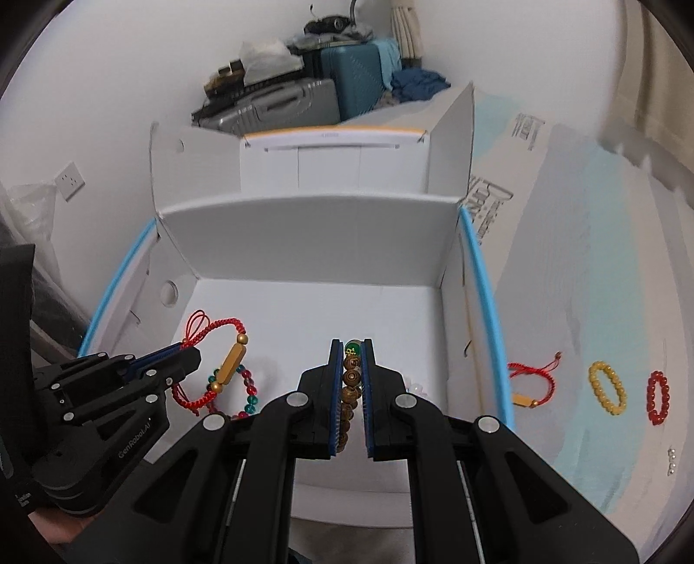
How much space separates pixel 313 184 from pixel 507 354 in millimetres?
401

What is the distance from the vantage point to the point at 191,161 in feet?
1.001

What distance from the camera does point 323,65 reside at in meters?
0.708

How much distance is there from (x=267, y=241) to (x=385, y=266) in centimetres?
13.2

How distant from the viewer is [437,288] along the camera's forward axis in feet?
1.006

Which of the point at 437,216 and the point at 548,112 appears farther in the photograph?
the point at 548,112

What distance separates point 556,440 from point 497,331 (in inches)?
7.00

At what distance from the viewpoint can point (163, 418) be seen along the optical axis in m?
0.090

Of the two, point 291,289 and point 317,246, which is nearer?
point 317,246

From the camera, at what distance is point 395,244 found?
265 mm

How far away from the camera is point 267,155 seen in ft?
1.429

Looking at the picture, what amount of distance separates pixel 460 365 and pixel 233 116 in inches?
28.84

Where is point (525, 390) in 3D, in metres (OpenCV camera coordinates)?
(0.172, 0.109, 0.214)

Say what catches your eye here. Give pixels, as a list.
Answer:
- brown bead bracelet (350, 391)
- multicoloured bead bracelet (250, 391)
- red cord bracelet (531, 382)
- red bead bracelet (658, 397)
- yellow bead bracelet (607, 387)

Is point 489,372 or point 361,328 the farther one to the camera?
point 361,328

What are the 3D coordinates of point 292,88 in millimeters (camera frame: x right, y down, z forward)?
(-192, -601, 652)

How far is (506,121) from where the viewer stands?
0.676m

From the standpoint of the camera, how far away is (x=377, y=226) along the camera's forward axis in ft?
0.821
